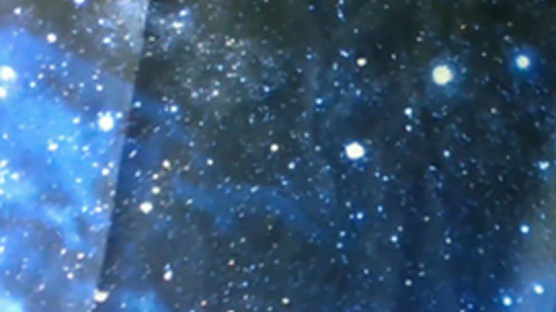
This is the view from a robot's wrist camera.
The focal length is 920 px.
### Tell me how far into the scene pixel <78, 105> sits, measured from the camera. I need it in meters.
0.479 m

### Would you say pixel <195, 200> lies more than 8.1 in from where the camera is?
yes

